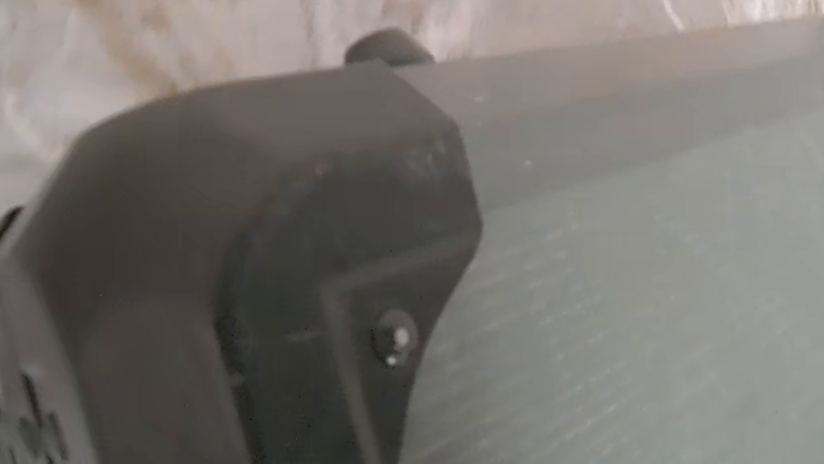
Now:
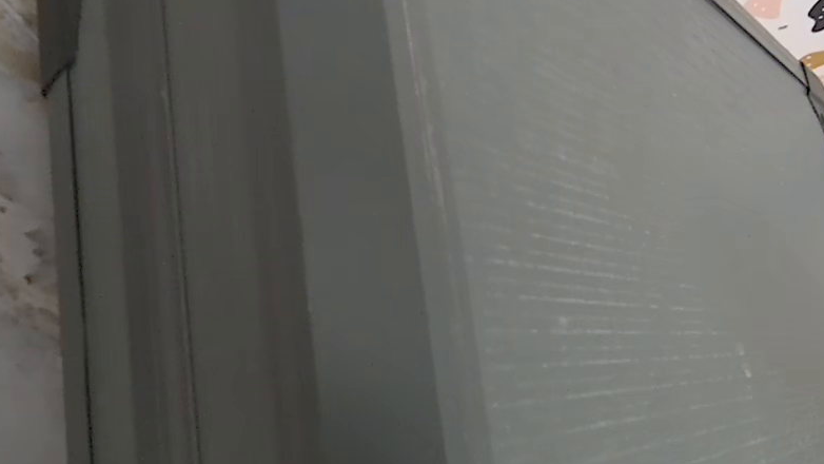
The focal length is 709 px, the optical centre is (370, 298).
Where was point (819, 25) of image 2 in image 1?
out of view
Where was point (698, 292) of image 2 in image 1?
out of view
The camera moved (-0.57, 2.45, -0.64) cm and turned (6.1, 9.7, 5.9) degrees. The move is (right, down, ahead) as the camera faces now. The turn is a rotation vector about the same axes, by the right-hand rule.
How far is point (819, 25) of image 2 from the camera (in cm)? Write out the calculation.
Match in image 1: out of view, so can't triangulate
Depth ≈ 54.2 cm
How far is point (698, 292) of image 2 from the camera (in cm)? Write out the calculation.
Match in image 1: out of view, so can't triangulate
Depth ≈ 16.4 cm
